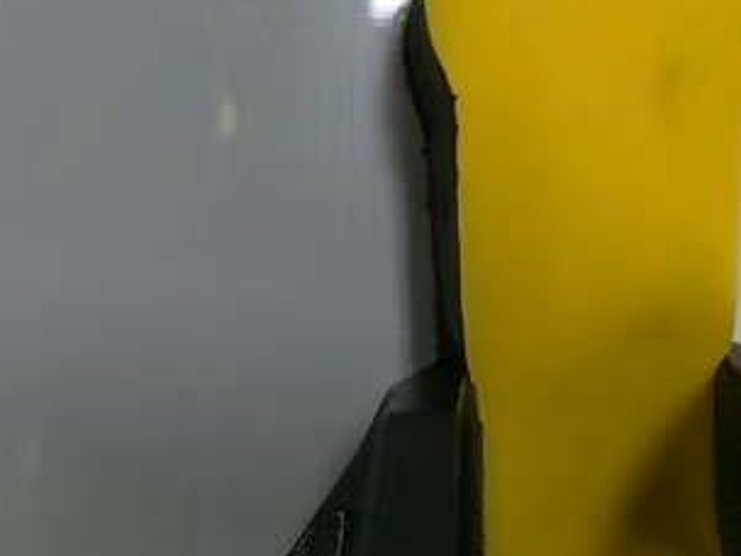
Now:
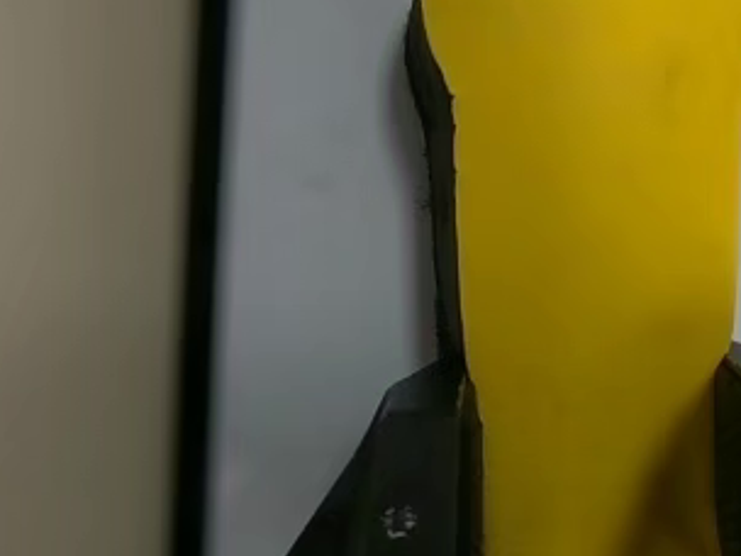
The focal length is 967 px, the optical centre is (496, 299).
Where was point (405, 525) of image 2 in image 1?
on the gripper
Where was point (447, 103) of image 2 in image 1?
on the gripper
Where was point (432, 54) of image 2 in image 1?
on the gripper
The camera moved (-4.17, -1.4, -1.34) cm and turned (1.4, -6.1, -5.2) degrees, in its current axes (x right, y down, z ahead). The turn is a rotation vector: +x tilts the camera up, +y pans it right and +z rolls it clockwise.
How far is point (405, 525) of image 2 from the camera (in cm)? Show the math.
In image 1: it moves with the camera, so can't triangulate
Depth ≈ 7.1 cm
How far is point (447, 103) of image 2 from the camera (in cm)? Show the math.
In image 1: it moves with the camera, so can't triangulate
Depth ≈ 8.8 cm
